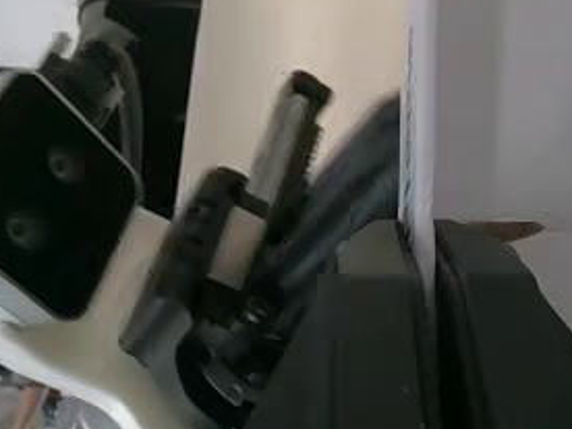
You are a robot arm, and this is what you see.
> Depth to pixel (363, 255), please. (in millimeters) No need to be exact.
86
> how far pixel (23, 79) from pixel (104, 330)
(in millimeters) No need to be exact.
53
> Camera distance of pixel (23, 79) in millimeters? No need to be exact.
169
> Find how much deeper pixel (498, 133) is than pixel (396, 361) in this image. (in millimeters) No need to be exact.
50
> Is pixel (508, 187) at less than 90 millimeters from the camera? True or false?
false
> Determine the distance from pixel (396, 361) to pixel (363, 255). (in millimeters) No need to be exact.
20
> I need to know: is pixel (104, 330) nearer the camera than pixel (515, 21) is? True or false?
false
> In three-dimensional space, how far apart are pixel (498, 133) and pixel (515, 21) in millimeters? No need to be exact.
17
